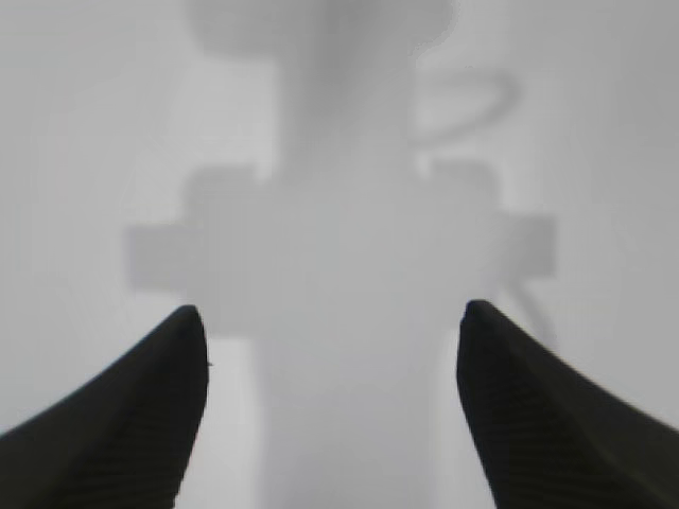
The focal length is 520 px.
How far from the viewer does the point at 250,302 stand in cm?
18.5

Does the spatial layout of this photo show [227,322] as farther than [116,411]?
Yes

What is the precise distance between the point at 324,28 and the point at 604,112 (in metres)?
0.101

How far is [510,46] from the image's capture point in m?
0.180

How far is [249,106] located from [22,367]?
121 millimetres

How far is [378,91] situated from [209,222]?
0.074 meters

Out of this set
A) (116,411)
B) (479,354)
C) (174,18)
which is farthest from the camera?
(174,18)

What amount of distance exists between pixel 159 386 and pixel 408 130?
4.83 inches

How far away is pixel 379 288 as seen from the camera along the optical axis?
0.185 metres

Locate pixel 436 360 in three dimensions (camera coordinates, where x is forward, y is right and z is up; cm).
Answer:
(18.8, 3.4, -4.5)

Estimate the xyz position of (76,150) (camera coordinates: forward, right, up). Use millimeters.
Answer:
(179, -90, 29)

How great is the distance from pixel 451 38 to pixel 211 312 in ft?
0.415

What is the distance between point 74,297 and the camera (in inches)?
7.20

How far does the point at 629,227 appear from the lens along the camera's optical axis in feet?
0.611

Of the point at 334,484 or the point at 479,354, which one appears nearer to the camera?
the point at 479,354

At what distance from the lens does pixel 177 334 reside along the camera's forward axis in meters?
0.102

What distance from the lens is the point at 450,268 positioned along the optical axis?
0.186m

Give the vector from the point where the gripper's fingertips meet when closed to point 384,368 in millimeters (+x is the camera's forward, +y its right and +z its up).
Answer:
(67, 17, -23)

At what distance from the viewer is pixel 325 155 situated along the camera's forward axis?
0.594 feet

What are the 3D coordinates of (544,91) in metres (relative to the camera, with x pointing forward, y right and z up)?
(0.182, 0.070, 0.050)

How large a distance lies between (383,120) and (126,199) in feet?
0.305

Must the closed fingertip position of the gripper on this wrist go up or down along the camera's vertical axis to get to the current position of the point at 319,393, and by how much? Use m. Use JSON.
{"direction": "down", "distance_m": 0.032}

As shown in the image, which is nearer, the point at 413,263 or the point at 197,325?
the point at 197,325

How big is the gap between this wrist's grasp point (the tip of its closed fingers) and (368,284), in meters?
0.066

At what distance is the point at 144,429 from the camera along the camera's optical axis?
8.6cm

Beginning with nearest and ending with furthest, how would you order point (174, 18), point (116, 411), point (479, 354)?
point (116, 411), point (479, 354), point (174, 18)

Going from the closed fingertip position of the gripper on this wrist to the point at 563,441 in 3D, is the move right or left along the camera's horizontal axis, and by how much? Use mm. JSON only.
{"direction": "right", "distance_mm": 31}
